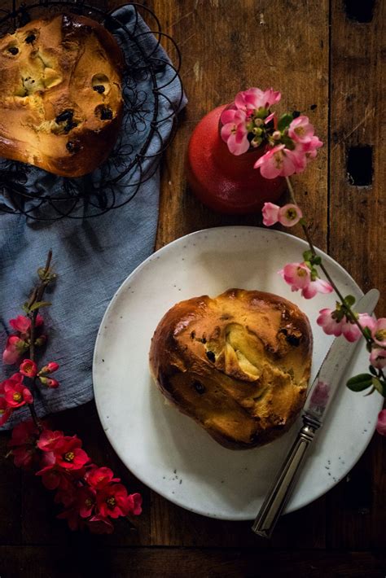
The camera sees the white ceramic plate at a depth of twenty-nine inches.
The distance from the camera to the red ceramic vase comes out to twenty-eight inches.
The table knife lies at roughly twenty-nine inches from the camera.
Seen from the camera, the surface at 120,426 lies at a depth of twenty-nine inches.
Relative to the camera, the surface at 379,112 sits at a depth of thirty inches.
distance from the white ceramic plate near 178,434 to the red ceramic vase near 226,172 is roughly eight inches
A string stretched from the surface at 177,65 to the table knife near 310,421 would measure twelve inches.
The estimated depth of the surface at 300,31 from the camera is thirty inches.
